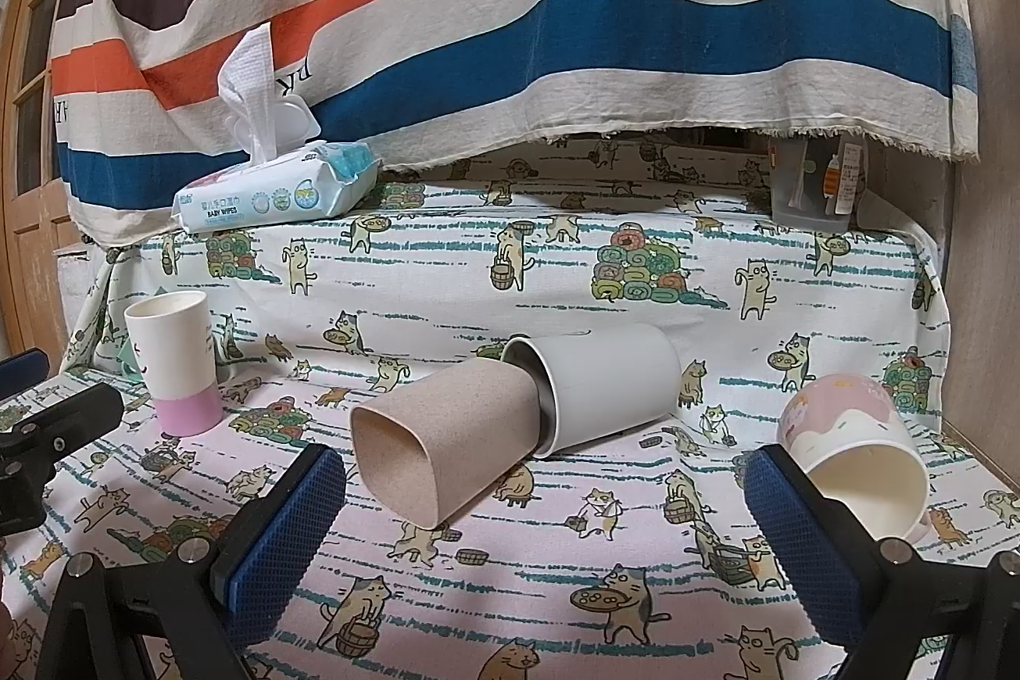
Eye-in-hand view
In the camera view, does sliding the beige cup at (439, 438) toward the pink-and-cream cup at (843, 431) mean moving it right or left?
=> right
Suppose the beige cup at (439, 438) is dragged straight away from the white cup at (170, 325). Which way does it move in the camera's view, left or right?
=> right
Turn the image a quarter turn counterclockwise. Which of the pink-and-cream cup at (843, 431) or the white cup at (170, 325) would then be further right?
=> the pink-and-cream cup
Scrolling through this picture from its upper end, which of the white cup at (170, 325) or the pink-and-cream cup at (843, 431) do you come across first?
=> the white cup
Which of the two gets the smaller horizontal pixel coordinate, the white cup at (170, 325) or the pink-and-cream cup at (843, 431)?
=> the white cup
